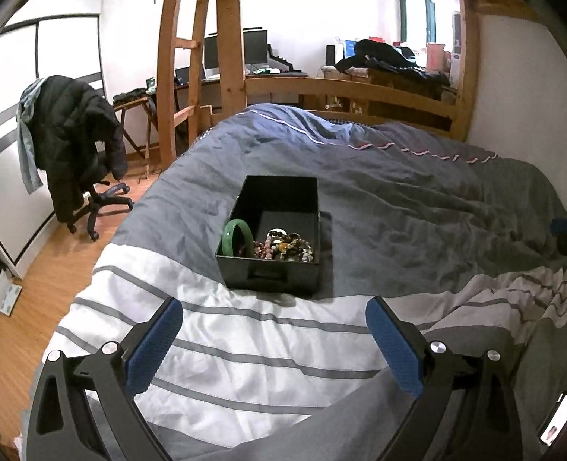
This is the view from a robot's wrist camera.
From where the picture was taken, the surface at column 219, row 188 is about 41.3 centimeters away.
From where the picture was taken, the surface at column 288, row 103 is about 179.6 centimeters away.
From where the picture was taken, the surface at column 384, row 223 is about 37.9 centimeters away.
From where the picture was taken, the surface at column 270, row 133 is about 54.1 centimeters away.
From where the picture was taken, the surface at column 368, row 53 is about 86.3 centimeters away.
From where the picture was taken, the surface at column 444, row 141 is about 64.1 centimeters away.
